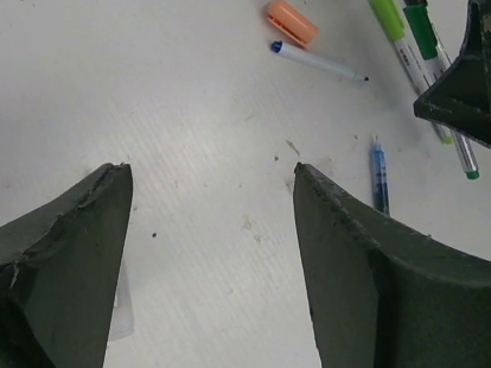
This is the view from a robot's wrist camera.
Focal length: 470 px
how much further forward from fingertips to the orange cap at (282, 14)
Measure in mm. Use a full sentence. In the pointing direction, the distance still to close between the jaws and the orange cap at (282, 14) is 198mm.
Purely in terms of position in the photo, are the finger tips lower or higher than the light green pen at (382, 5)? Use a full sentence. The finger tips are lower in the photo.
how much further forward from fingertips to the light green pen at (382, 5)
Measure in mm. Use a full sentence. In the pointing direction, the distance still to close between the jaws and the light green pen at (382, 5) is 240mm.
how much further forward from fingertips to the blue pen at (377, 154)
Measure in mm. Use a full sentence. In the pointing direction, the distance still to close between the jaws and the blue pen at (377, 154) is 135mm.
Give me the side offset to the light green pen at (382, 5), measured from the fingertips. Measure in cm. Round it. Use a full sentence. Taken left-right from the claw, the light green pen at (382, 5) is located 14cm right.
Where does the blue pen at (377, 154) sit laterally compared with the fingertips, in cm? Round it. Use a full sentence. Measured left/right from the fingertips, the blue pen at (377, 154) sits 13cm right.
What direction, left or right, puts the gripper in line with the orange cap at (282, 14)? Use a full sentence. The side of the gripper that the orange cap at (282, 14) is on is the right.
